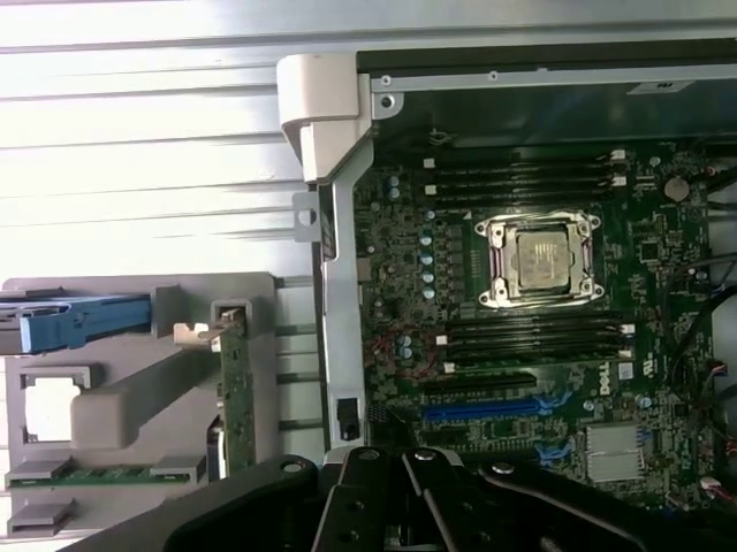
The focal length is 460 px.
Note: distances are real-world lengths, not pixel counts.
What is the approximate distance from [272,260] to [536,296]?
21.4 cm

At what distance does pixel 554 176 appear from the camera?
1.170 ft

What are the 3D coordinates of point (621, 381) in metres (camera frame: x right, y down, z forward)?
(0.207, 0.081, 0.366)

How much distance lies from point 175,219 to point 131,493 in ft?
0.748

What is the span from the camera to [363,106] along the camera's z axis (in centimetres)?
20.8

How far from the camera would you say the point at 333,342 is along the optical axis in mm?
208

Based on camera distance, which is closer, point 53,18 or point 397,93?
point 397,93

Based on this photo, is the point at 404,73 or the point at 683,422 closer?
the point at 404,73

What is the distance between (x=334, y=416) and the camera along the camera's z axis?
21.0 centimetres

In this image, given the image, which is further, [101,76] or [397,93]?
[101,76]

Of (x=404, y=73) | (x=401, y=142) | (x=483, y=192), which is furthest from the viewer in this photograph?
(x=483, y=192)

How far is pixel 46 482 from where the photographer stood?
0.341 m

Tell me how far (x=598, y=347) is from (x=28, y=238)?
47.2 centimetres

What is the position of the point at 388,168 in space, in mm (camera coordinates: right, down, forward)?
(17, -89, 356)

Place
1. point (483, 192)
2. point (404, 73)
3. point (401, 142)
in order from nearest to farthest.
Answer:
point (404, 73)
point (401, 142)
point (483, 192)

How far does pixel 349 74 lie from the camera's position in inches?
8.05

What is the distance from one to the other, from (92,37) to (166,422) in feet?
1.057

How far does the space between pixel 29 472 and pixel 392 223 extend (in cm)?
33.8

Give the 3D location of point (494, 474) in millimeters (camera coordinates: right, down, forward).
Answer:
(28, 43, 100)

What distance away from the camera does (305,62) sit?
0.204 m

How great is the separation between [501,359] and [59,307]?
30.0cm

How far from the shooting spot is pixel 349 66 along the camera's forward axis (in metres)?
0.204

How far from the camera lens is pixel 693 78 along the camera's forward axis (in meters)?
0.213
